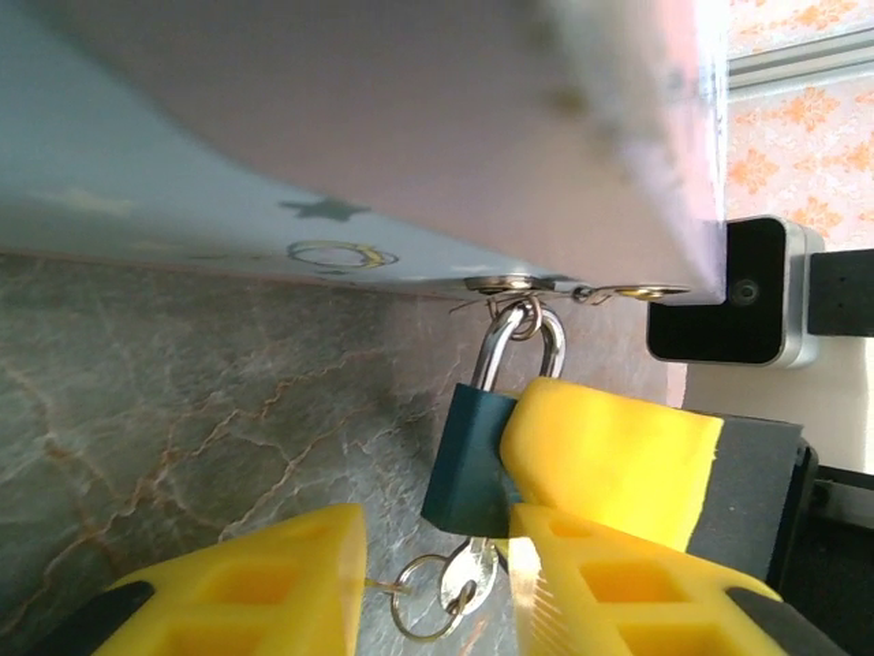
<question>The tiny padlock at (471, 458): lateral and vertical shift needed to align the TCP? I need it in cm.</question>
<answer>0.6 cm right, 1.4 cm up</answer>
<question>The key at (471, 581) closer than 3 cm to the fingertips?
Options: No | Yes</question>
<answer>Yes</answer>
